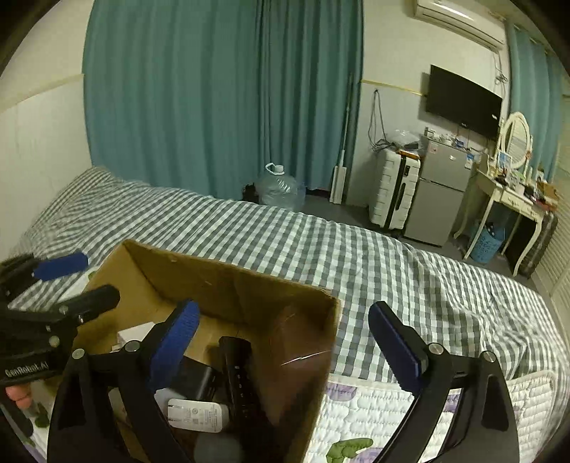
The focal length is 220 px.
Point column 256, row 172 or point column 320, row 394, farther from camera? My answer is point column 256, row 172.
Is point column 152, row 248 more remote from the camera than point column 143, row 230? (yes/no) No
Depth reading at point column 308, row 171? Roughly 80.6 in.
Estimate the camera's range to point column 375, row 106. 57.6 in from the camera.
